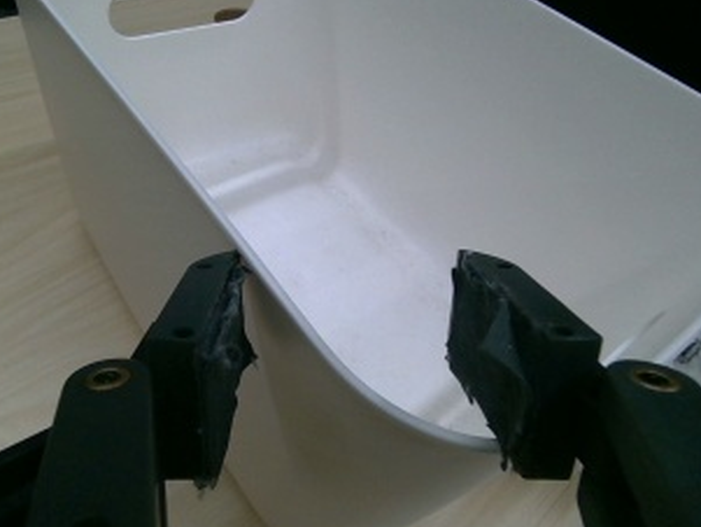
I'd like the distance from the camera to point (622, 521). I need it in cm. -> About 6.4 centimeters from the camera.
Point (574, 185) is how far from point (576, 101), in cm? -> 3.7 centimeters
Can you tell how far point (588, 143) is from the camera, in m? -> 0.236 meters or so.
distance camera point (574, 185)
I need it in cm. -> Roughly 24.3 centimeters from the viewpoint.
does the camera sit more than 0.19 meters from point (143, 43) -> yes
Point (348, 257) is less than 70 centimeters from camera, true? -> yes
